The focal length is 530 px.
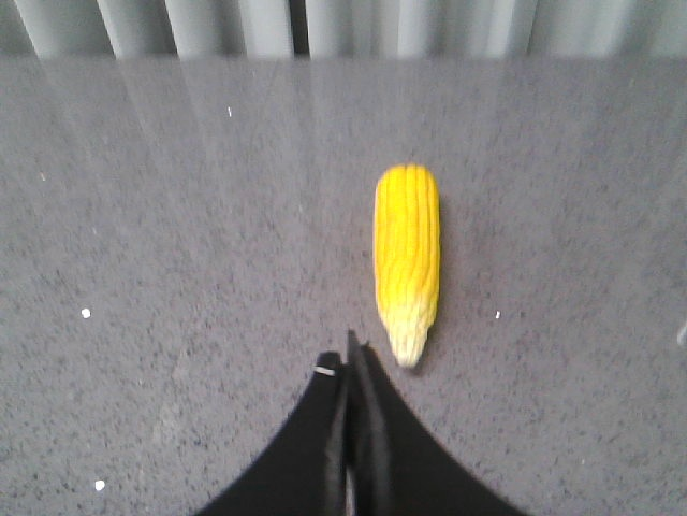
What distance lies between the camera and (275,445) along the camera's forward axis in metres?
0.077

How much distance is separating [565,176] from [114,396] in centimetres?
41.7

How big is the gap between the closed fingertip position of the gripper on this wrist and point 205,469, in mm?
229

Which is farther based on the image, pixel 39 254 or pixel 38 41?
pixel 38 41

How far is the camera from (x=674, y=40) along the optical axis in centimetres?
65.8

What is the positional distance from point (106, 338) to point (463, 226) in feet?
0.952

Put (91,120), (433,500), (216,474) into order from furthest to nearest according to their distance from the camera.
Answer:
(91,120)
(216,474)
(433,500)

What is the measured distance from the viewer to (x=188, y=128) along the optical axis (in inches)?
22.55

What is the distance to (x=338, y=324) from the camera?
0.378 meters

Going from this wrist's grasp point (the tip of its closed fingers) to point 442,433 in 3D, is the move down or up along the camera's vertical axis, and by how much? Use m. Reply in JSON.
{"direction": "down", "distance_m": 0.081}

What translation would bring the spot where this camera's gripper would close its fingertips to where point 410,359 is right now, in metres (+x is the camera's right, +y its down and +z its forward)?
(0.041, 0.038, 0.210)

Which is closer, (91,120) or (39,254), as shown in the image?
(39,254)

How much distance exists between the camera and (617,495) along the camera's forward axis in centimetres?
29.1

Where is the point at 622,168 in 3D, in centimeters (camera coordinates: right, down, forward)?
(26.5, -7.3, 50.1)

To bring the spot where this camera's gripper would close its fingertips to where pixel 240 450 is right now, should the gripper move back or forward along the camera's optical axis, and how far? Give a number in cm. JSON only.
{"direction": "forward", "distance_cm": 19.8}

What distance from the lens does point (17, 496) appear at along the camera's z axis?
11.74 inches

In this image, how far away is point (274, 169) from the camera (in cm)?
51.5

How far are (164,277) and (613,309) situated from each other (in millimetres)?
335

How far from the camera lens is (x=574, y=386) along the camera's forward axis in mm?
340

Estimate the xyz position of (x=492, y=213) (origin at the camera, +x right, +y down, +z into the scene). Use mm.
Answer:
(132, -28, 460)

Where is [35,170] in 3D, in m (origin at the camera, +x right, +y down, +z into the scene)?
(-0.298, -0.074, 0.522)

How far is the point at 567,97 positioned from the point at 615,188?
164 mm

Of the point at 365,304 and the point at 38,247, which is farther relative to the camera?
the point at 38,247

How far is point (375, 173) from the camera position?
505 millimetres

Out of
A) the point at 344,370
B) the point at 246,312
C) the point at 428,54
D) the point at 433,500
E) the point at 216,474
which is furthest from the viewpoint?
the point at 428,54

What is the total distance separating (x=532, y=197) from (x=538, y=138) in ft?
0.318
